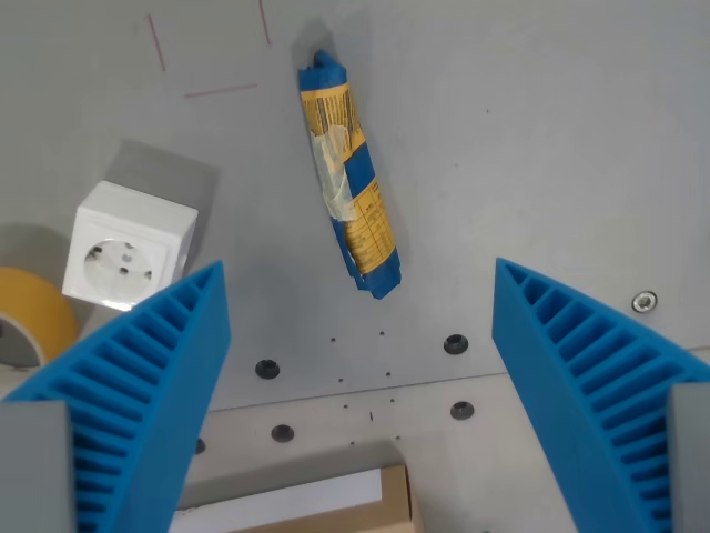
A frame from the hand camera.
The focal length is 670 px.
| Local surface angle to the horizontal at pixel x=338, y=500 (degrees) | 87° |
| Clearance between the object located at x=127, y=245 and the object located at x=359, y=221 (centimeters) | 8.6 cm |
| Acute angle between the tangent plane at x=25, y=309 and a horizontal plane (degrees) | 89° |
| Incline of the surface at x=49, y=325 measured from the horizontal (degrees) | 89° |
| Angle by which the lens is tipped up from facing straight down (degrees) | 26° |
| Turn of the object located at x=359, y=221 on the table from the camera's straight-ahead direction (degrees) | 15° |
